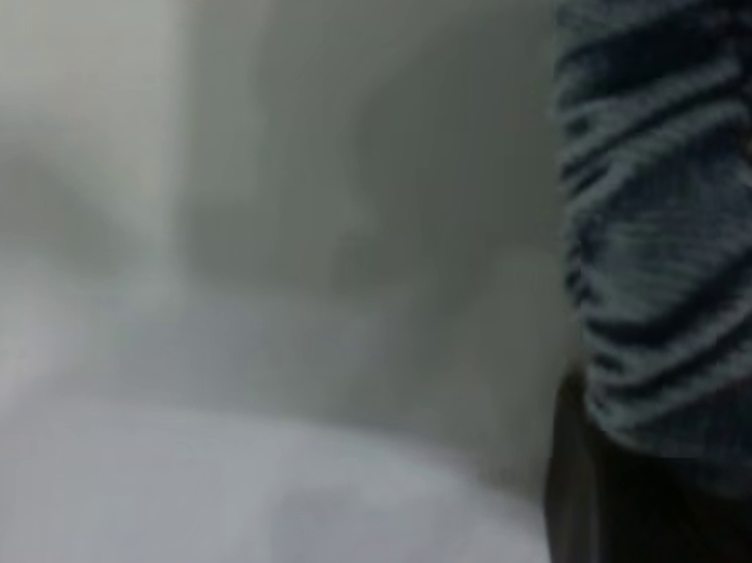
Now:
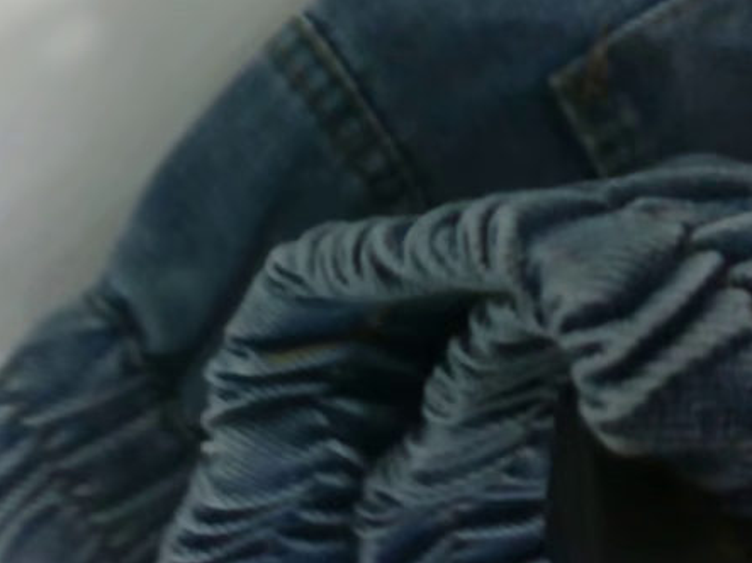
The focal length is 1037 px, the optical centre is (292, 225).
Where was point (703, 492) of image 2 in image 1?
moved
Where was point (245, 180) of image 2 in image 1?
out of view
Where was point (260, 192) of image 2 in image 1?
out of view
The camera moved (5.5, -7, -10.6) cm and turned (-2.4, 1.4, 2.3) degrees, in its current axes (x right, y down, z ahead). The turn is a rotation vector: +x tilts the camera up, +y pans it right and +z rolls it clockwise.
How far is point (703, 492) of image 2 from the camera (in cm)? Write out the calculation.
Same point in image 1: it moved, so can't triangulate
Estimated depth ≈ 9.9 cm
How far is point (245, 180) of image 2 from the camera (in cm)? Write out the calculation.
Same point in image 1: out of view, so can't triangulate
Estimated depth ≈ 18.0 cm
